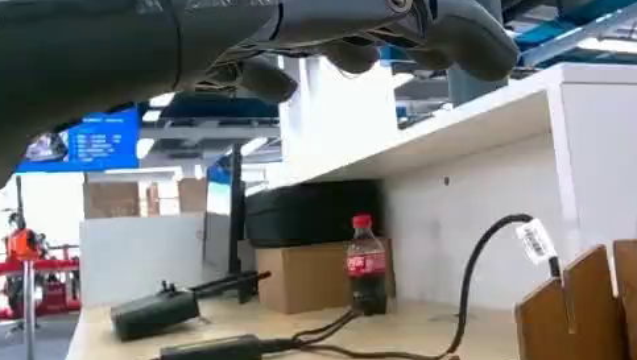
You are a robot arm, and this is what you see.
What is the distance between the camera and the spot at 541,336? 19.2 centimeters.
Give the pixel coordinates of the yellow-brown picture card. There isn't a yellow-brown picture card in this view.
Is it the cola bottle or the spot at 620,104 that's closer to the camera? The spot at 620,104.
